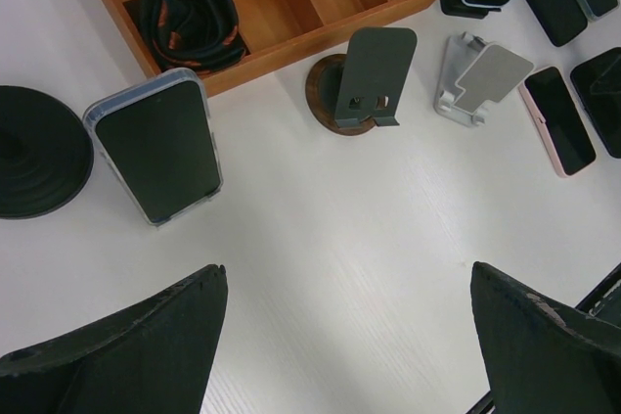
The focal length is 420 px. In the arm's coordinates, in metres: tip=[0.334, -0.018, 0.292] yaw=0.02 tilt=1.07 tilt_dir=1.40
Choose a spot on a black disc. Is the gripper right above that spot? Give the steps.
Black disc: at (18, 188)
Spot straight below the gripper: (257, 281)
Gap right in the image ≈ -0.199 m
Gap up in the image ≈ 0.076 m
Image right, in the arm's axes = (cos(yaw), sin(yaw)) = (cos(0.02), sin(0.02)) = (1.000, 0.020)
Image up, in the arm's axes = (-sin(yaw), cos(yaw)) = (-0.020, 1.000)
Move = gap right × image right + gap up × image up = -0.199 × (1.000, 0.020) + 0.076 × (-0.020, 1.000) = (-0.201, 0.072) m
Goal = tip + move = (0.334, -0.018) + (-0.201, 0.072) = (0.133, 0.054) m
Distance to move = √((-0.201)² + 0.072²) = 0.214 m
Lined up (within 0.02 m)? 0.214 ≥ 0.02, so no
